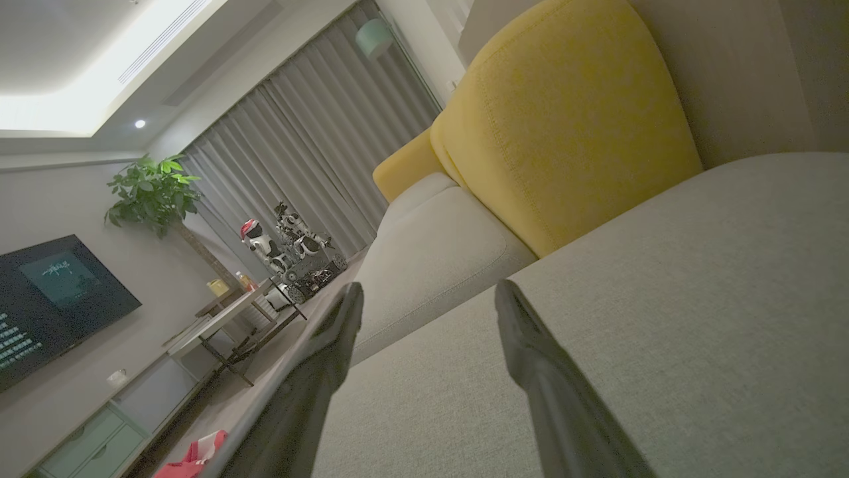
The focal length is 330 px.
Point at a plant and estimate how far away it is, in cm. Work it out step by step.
Position in the image: (152, 189)
Edge pixels: (114, 224), (184, 172)
Apparent span = √((184 − 114)² + (224 − 172)²) = 87 px
Physical span ≈ 77.1 cm
Distance = focal length × physical span ÷ apparent span = 330 × 77.1 ÷ 87 = 292.4 cm
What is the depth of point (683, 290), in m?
0.269
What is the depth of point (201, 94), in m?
3.405
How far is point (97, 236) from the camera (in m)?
2.611
